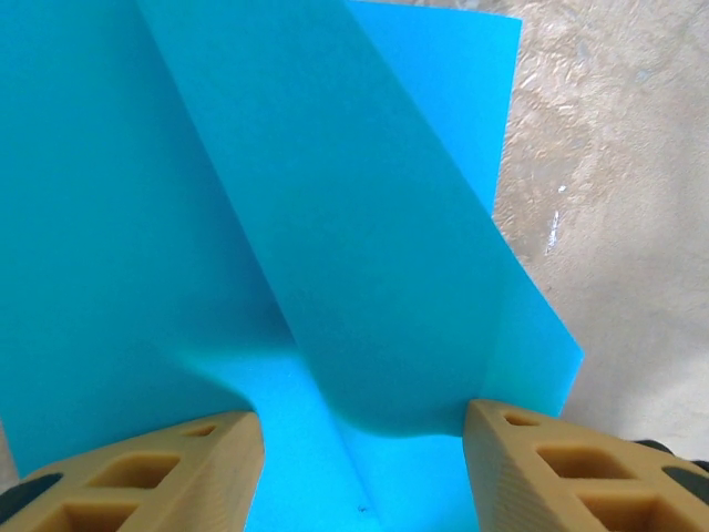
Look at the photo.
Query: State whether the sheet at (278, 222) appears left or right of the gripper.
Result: left
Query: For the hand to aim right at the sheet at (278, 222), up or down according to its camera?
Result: up
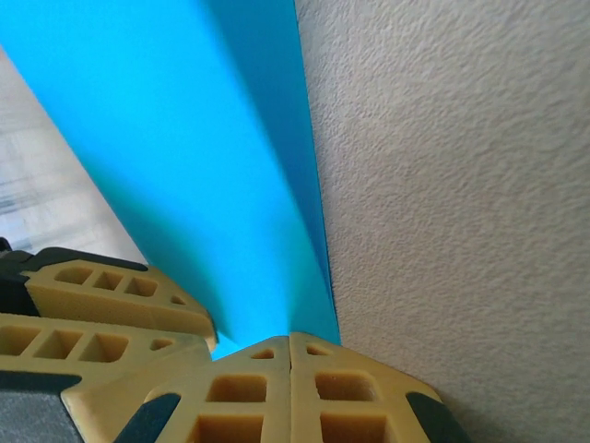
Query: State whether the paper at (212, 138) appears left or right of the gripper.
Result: left
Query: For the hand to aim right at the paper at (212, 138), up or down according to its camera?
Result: up
